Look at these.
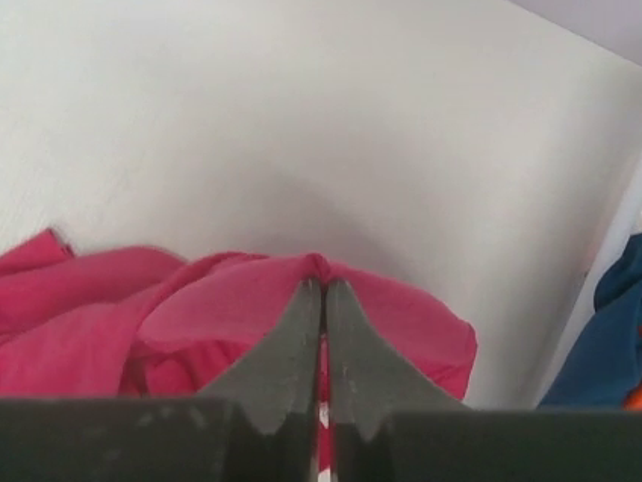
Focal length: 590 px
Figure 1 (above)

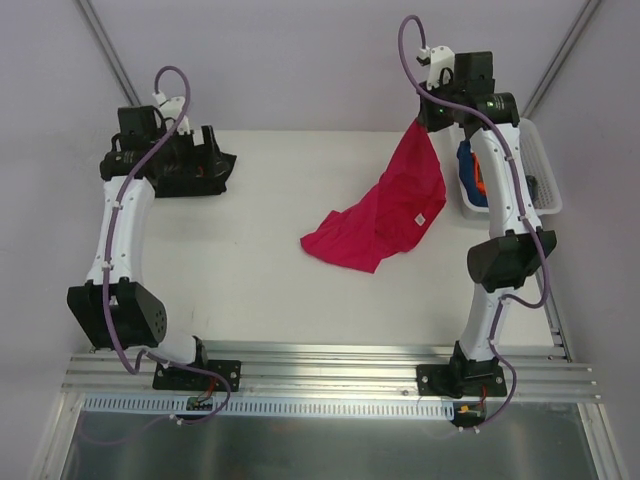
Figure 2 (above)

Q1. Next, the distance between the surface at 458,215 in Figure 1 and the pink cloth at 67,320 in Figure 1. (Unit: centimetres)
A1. 29.8 cm

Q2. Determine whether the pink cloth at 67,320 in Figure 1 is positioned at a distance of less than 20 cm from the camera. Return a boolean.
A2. false

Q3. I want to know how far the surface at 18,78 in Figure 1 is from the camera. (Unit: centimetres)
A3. 45.6 cm

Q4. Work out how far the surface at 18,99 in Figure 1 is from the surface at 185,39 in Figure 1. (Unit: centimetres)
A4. 13.6 cm

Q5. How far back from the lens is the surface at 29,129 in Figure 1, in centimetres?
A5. 45.4 cm

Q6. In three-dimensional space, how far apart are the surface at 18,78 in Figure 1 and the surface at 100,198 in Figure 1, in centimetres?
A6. 11.4 cm

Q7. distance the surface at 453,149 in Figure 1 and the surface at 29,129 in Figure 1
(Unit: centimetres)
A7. 33.0 cm

